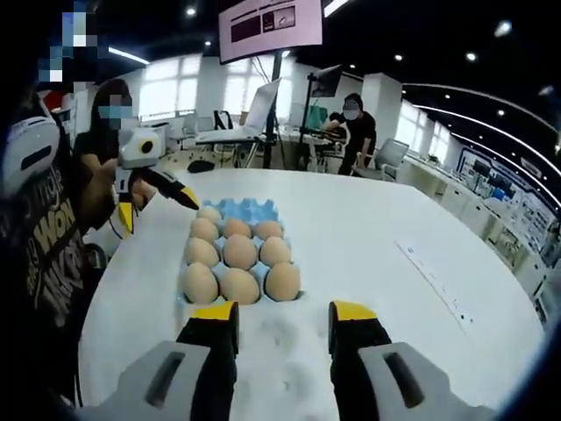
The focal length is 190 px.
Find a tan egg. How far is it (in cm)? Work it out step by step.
Location: (283, 278)
Edge pixels: (265, 282), (300, 282)
Size in pixels = 300 - 265 = 35 px
Physical size ≈ 4.0 cm
Distance = focal length * physical size / size in pixels = 190 * 4.0 / 35 = 21.7 cm
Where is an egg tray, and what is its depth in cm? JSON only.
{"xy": [248, 210], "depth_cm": 32.9}
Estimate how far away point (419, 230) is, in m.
0.438
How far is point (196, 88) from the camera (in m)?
3.008
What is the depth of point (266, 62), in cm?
307.0
